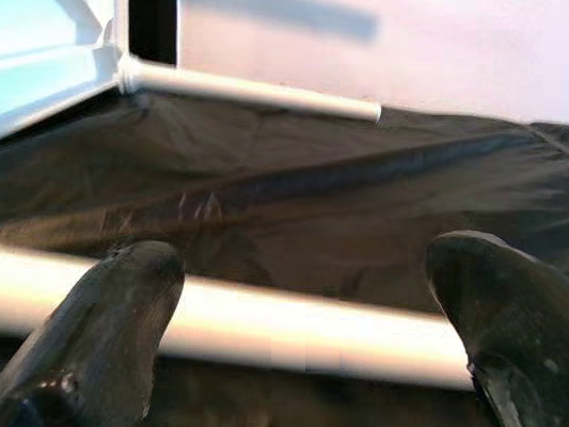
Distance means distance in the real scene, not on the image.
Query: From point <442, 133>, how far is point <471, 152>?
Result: approximately 9.0 cm
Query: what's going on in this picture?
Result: two dark gripper fingers are spread apart over a white tube, with a dark, creased plastic-like sheet and another white tube beyond it.
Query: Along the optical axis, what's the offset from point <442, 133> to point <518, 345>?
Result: approximately -54.0 cm
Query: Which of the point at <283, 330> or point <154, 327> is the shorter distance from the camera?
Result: point <154, 327>
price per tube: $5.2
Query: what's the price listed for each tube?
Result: each tube is listed at $5.2.
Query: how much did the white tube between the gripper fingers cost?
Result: can't tell from the photo
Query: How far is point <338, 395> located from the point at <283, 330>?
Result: approximately 3.4 cm
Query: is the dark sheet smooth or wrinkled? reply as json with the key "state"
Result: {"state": "wrinkled"}
